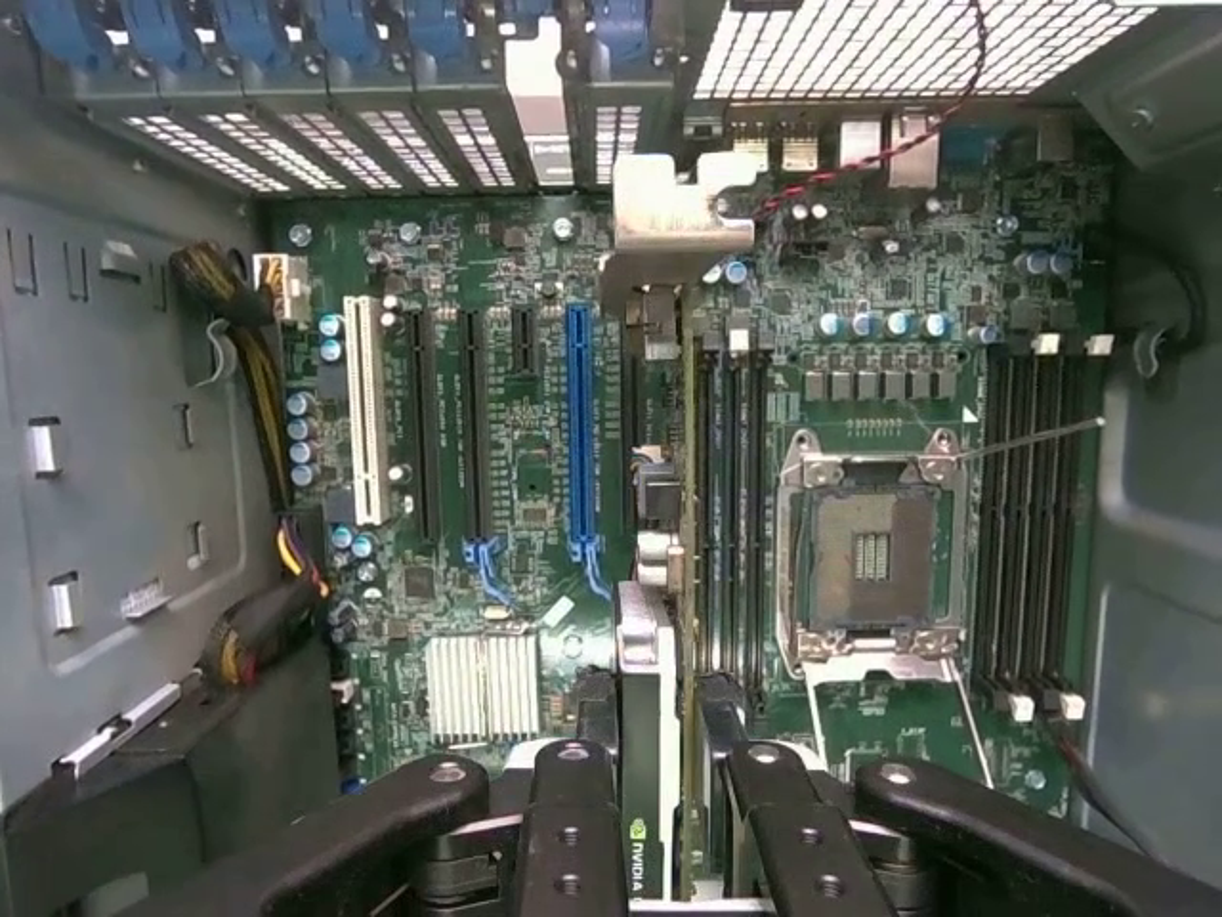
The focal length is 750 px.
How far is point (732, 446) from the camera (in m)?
0.297
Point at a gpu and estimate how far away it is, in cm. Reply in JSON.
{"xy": [655, 633], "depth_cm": 14.6}
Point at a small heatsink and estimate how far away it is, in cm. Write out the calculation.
Pixel: (482, 684)
Endpoints: (427, 689), (537, 686)
Size in pixels = sqrt((537 - 427)^2 + (689 - 686)^2) = 110 px
Real size ≈ 4.5 cm
Distance from the camera = focal length * real size / size in pixels = 750 * 4.5 / 110 = 30.7 cm
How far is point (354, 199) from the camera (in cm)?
28.5
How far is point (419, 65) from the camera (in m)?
0.176
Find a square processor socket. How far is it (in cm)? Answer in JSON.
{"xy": [871, 553], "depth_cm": 30.4}
